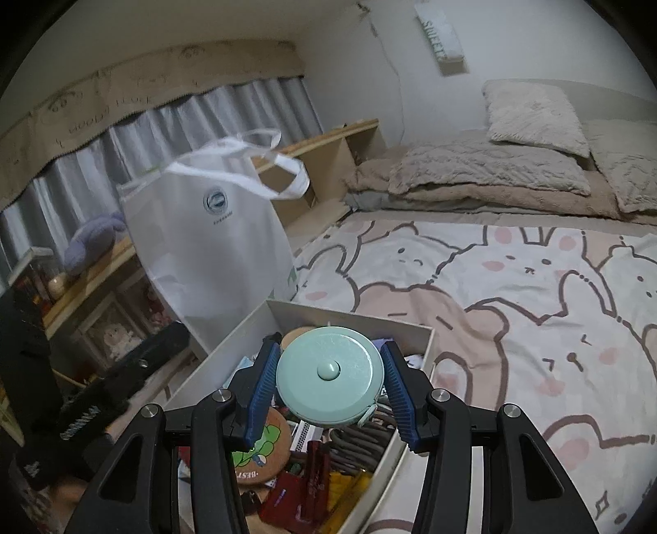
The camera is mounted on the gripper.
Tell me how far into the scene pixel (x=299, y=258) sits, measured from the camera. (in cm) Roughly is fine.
That's 70 centimetres.
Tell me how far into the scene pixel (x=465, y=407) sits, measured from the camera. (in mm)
Its depth is about 66 millimetres.
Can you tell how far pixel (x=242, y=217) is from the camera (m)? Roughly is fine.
The depth is 0.40 metres.
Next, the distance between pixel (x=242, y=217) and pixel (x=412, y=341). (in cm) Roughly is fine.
My estimate is 33 centimetres.
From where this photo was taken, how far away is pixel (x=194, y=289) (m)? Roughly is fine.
About 0.34 metres.
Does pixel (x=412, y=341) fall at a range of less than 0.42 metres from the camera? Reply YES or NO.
YES.
